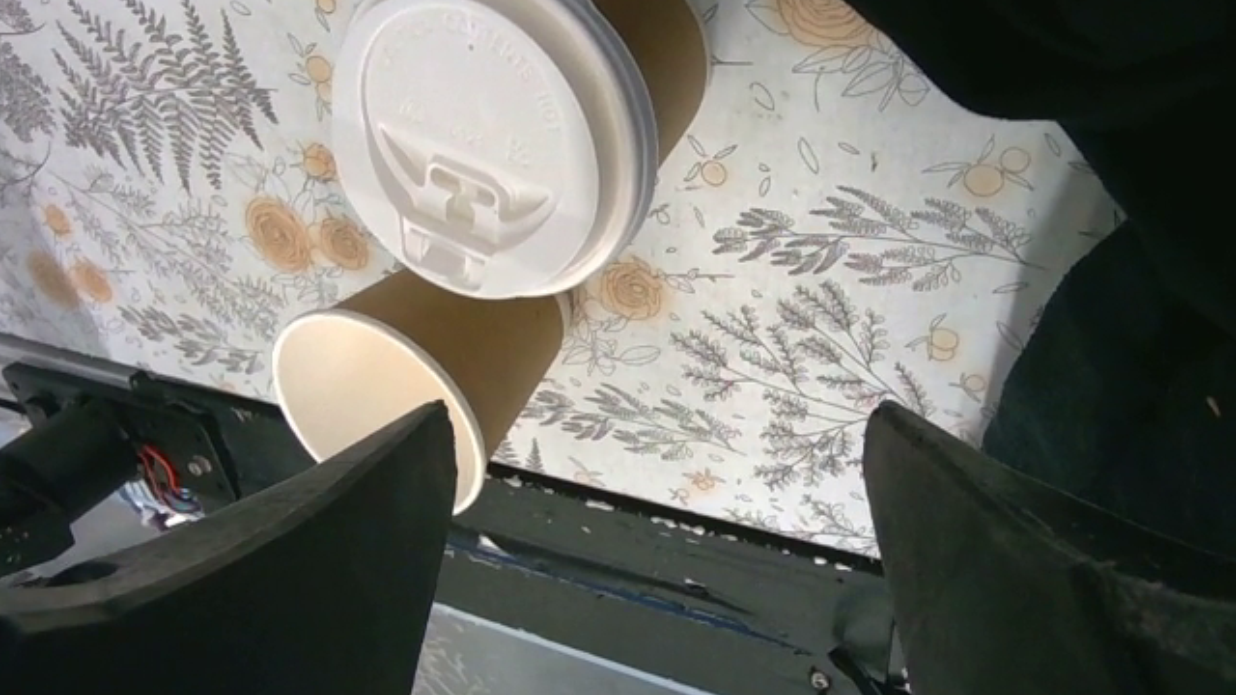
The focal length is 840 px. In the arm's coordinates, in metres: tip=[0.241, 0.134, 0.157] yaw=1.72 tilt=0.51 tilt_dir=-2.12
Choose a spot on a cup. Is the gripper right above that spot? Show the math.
Cup: pixel (412, 346)
Going straight down, the gripper lands at: (849, 137)
Offset right in the image: about -0.112 m
Offset up in the image: about -0.054 m
Image right, in the arm's axes = (cos(yaw), sin(yaw)) = (cos(1.72), sin(1.72)) = (-0.149, 0.989)
Image up, in the arm's axes = (-sin(yaw), cos(yaw)) = (-0.989, -0.149)
Move = offset right * image right + offset up * image up = -0.112 * (-0.149, 0.989) + (-0.054) * (-0.989, -0.149) = (0.070, -0.103) m
Goal = tip + move = (0.241, 0.134) + (0.070, -0.103) = (0.311, 0.031) m
Distance to move = sqrt(0.070^2 + (-0.103)^2) = 0.125 m
Lined up (within 0.02 m)? 0.125 >= 0.02, so no
